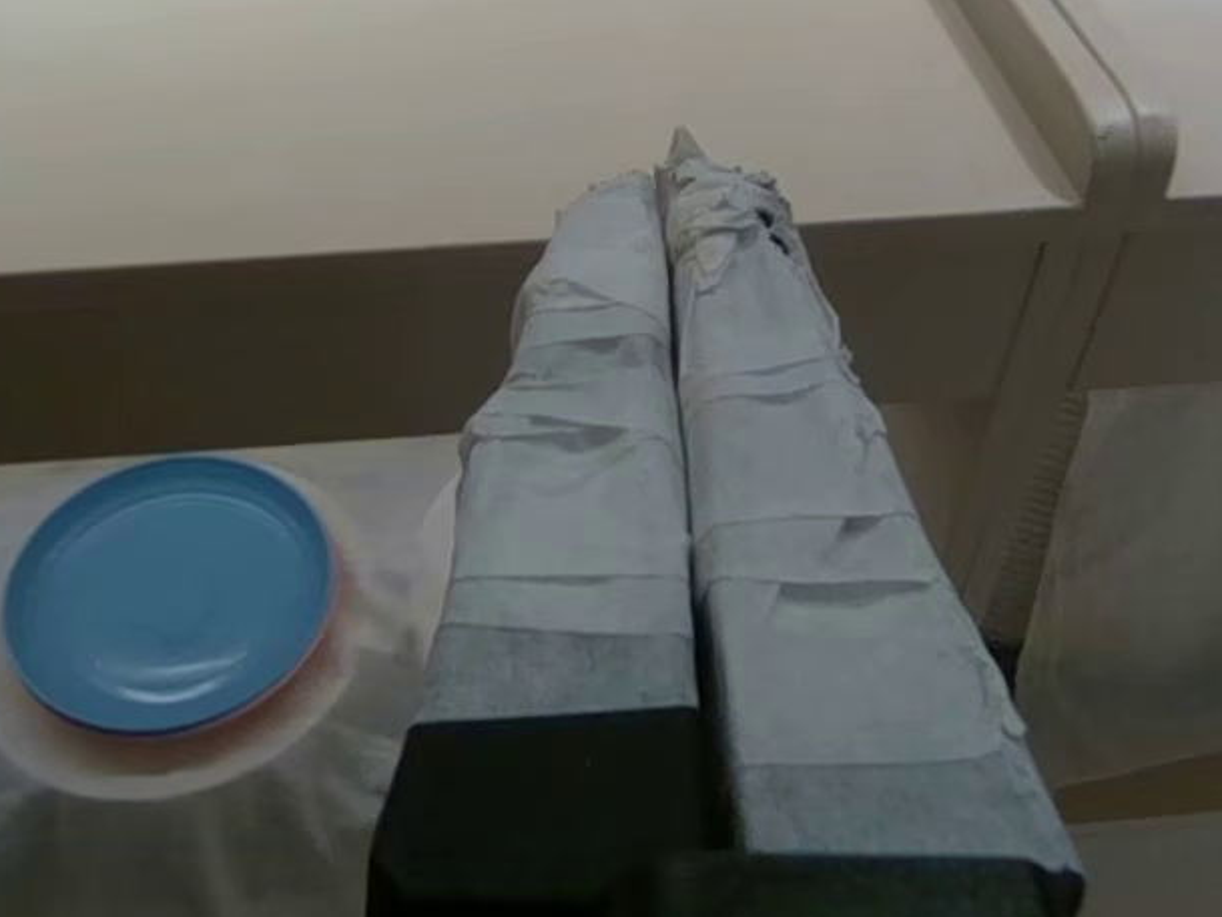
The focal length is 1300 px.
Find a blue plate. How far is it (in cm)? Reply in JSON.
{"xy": [173, 582], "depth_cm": 79.2}
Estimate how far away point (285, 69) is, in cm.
48.4
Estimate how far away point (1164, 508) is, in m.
0.707
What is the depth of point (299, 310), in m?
0.418
